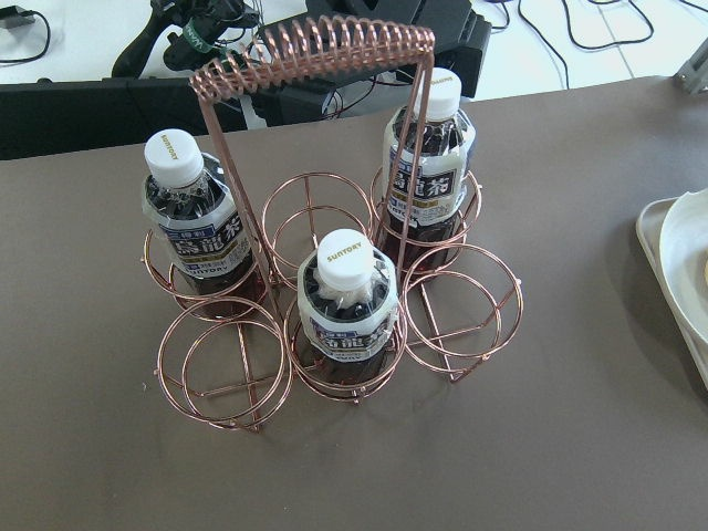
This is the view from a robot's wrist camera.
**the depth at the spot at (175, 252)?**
Approx. 35.1 centimeters.

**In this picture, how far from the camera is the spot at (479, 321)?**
Approx. 48.2 centimeters.

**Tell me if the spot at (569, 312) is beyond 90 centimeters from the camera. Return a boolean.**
False

